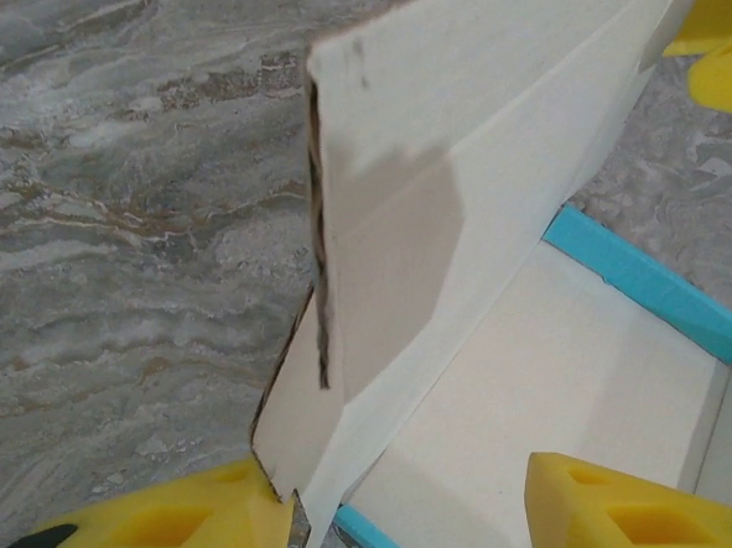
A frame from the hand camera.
distance camera to the blue strip at (664, 293): 10.6 in
the blue strip at (664, 293) sideways distance from gripper: right 5.6 in
